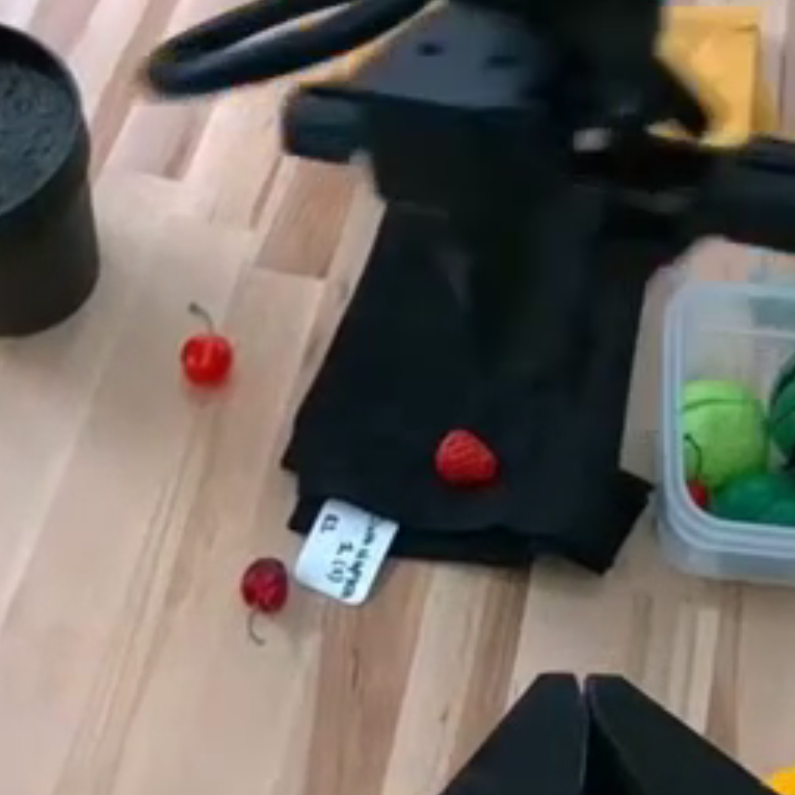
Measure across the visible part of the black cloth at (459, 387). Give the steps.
Physical span ~ 15.0 cm
Edge pixels: (319, 372), (626, 407)
Span in pixels = sqrt((626 - 319)**2 + (407 - 372)**2) = 309 px
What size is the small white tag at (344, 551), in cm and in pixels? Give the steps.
Physical span ~ 4.0 cm
Edge pixels: (328, 593), (360, 512)
Span in pixels = sqrt((360 - 328)**2 + (593 - 512)**2) = 87 px
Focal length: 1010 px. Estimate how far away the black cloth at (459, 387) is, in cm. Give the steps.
Distance = focal length * physical span / span in pixels = 1010 * 15.0 / 309 = 49.0 cm
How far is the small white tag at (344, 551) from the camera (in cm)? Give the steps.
Distance = focal length * physical span / span in pixels = 1010 * 4.0 / 87 = 46.4 cm
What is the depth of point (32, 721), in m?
0.425
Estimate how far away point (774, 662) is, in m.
0.459
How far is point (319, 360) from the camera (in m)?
0.502
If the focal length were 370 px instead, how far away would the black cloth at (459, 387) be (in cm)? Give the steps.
Distance = focal length * physical span / span in pixels = 370 * 15.0 / 309 = 18.0 cm
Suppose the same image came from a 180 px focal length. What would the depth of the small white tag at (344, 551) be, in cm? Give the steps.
Distance = focal length * physical span / span in pixels = 180 * 4.0 / 87 = 8.3 cm
